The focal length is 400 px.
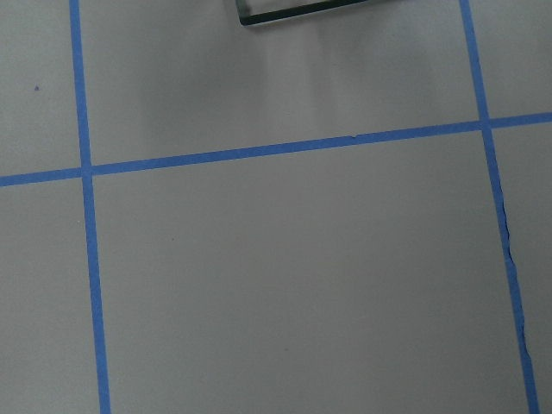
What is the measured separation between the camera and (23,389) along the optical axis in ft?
1.261

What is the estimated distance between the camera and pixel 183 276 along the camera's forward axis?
393 millimetres

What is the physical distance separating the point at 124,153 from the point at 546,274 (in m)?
0.437

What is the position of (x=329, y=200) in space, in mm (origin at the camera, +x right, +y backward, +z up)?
(54, -399, 8)

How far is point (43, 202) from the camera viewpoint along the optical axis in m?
0.399

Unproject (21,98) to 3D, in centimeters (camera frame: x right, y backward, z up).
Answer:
(-26.0, -40.7, 11.2)

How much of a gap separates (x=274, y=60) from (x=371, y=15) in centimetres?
11.1

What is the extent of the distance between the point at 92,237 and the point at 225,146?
0.524ft

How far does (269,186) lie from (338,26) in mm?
182

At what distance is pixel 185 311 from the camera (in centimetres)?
39.0

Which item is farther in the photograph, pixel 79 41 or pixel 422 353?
pixel 79 41

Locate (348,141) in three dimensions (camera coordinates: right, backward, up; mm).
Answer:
(73, -404, 67)

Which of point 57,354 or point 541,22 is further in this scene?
point 541,22

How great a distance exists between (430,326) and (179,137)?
31.1 cm

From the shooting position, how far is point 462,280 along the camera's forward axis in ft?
1.290

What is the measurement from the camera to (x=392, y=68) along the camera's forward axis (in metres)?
0.410

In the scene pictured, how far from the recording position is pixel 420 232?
39.7cm

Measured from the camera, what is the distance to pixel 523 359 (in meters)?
0.387

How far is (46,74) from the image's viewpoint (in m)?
0.409

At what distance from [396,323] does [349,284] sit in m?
0.059
